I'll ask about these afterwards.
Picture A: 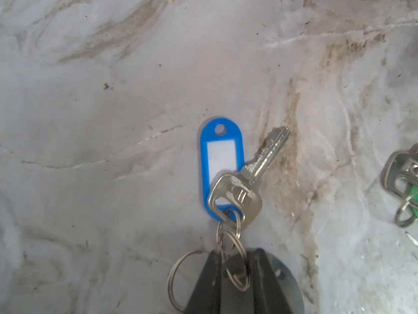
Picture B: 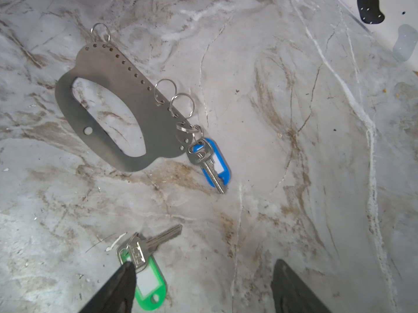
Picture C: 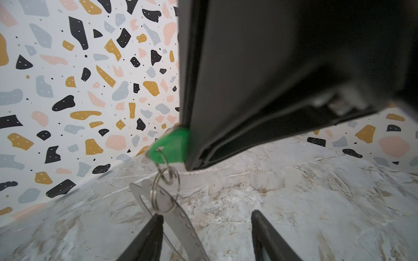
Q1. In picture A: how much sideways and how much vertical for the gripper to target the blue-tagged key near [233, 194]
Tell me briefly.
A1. About 0 mm to the right and 14 mm up.

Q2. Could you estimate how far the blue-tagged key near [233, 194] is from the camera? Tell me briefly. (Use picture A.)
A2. Approximately 112 mm.

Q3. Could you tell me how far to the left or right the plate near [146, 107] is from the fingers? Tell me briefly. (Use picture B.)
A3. Roughly 56 mm to the left for the plate near [146, 107].

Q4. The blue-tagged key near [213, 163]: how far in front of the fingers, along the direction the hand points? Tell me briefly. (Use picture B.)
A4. Close to 106 mm.

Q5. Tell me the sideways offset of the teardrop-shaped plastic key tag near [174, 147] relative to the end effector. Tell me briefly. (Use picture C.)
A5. About 13 mm to the left, I think.

